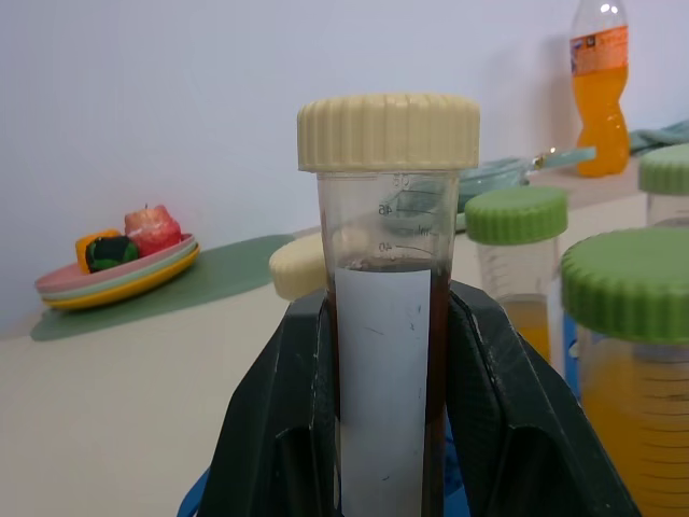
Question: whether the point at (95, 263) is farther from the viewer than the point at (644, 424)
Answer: Yes

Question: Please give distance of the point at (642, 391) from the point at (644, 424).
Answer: 0.9 centimeters

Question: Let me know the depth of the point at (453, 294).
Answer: 8.4 centimeters

